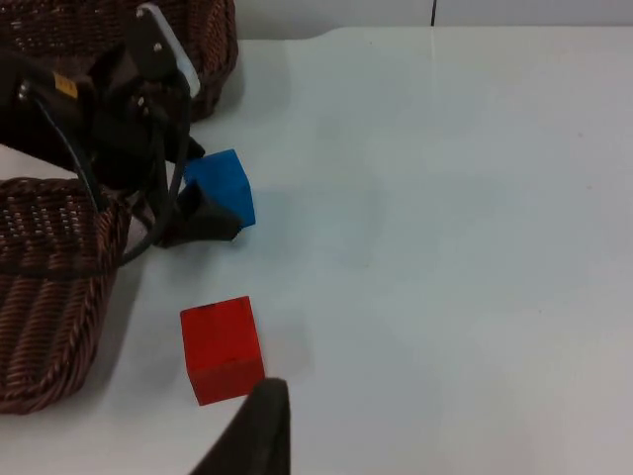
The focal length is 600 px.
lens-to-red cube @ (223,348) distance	39 cm
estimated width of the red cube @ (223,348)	5 cm
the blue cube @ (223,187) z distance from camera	48 cm
